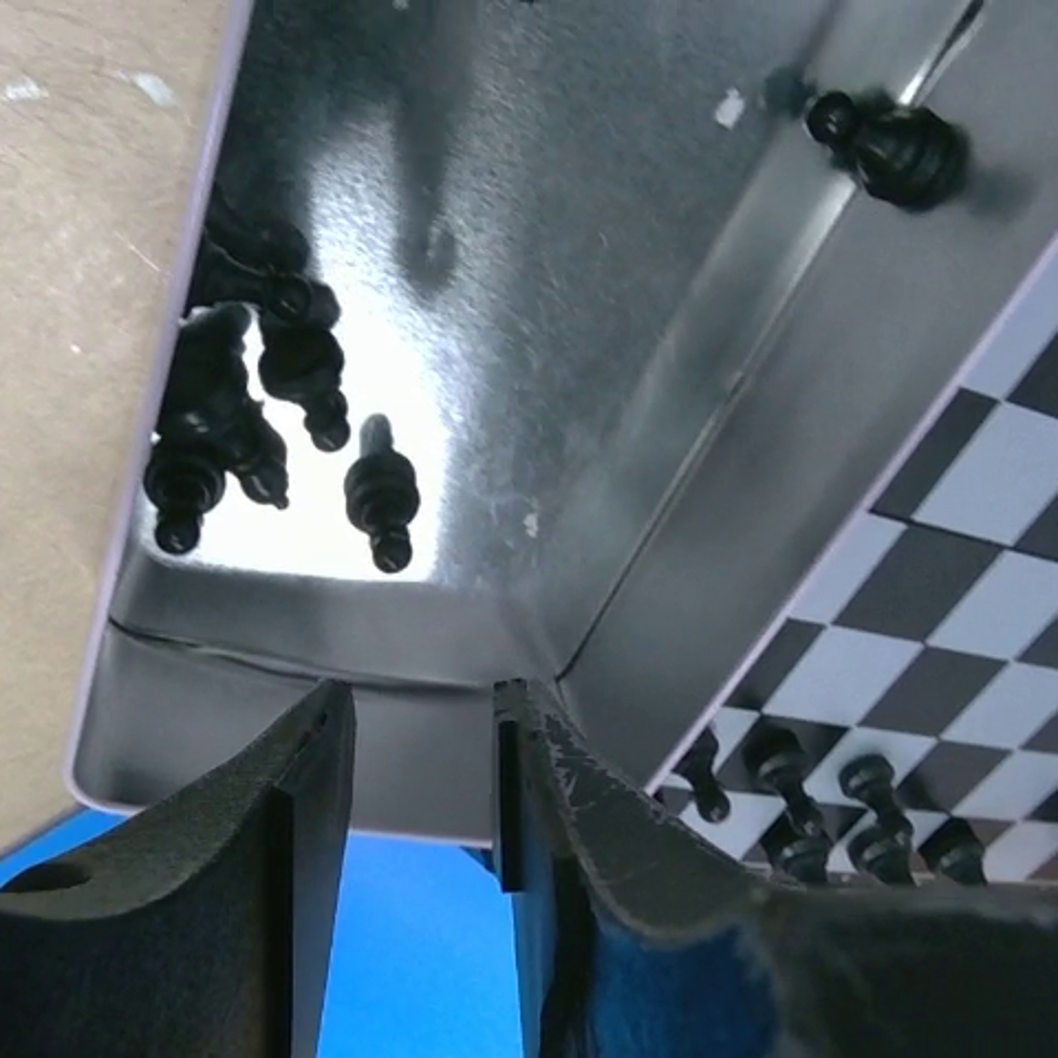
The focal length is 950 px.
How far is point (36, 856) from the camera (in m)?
0.251
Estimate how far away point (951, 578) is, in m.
0.225
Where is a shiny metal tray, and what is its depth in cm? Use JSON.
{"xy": [655, 331], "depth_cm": 18.5}
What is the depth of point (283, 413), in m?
0.182
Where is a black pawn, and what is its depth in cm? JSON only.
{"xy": [895, 144], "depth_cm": 15.6}
